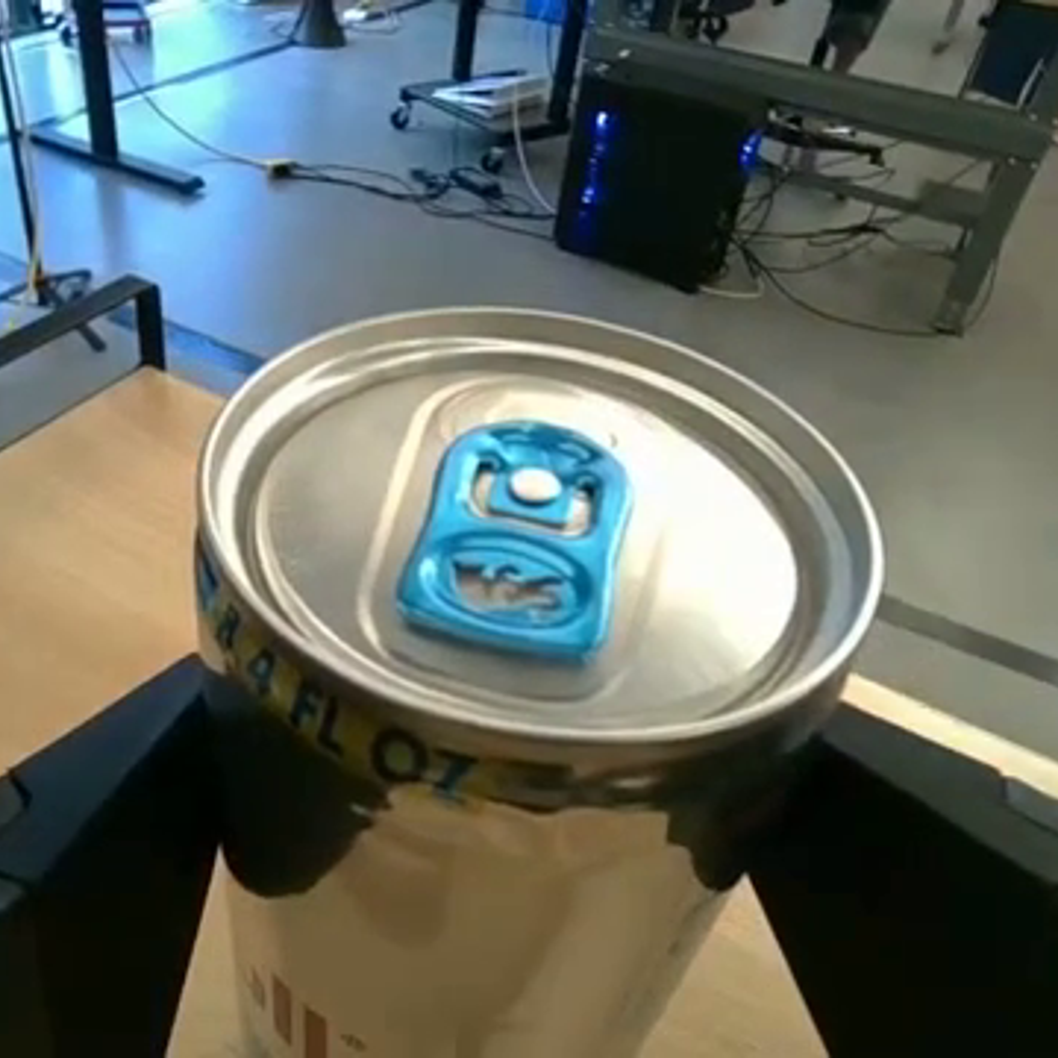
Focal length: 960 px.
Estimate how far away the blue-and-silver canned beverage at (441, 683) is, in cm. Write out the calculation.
Physical size ~ 4.9 cm
Edges: (213, 683), (841, 683)
Size in the image = 841 - 213 = 628 px
Depth = focal length * physical size / size in the image = 960 * 4.9 / 628 = 7.5 cm
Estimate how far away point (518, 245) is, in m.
2.785
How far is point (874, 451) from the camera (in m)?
2.104
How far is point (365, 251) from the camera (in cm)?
268.4
